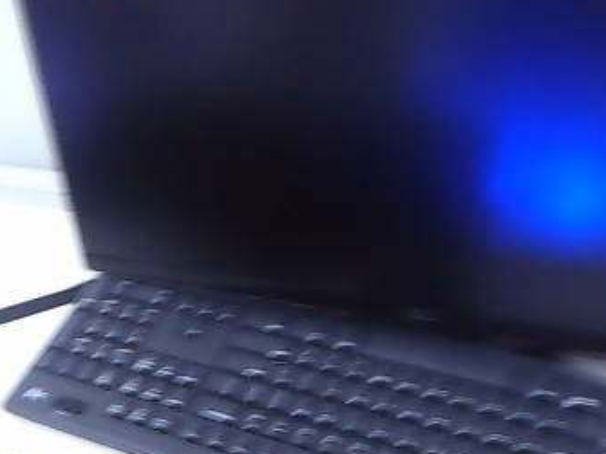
Q: camera to the surface at (257, 212) distance pls
Report lengths in millimeters. Answer in a sentence.
A: Looking through the camera, the surface at (257, 212) is about 574 mm away.
Q: Which is further off, the surface at (29, 227) or the surface at (179, 281)? Answer in a sentence.
A: From the camera's viewpoint, the farther of the surface at (29, 227) and the surface at (179, 281) is the surface at (29, 227).
Q: What is the Euclidean distance between the surface at (20, 151) and the surface at (113, 201) (millimeters)? Answer in a sentence.
A: Going straight from the surface at (20, 151) to the surface at (113, 201) covers 159 mm.
Q: If I'm looking through this camera, how far away is the surface at (113, 201) (millimeters)? Answer in a sentence.
A: The surface at (113, 201) has a depth from the camera of 615 mm.
Q: how far away is the surface at (500, 340) from the camera in this shot
Report lengths in millimeters. Answer in a sentence.
A: The z-distance from the camera to the surface at (500, 340) is 570 mm.
Q: Compare the depth of the surface at (20, 151) and the surface at (51, 138). Which is farther? Answer in a sentence.
A: Given the surface at (20, 151) and the surface at (51, 138), the farther one from the lens is the surface at (20, 151).
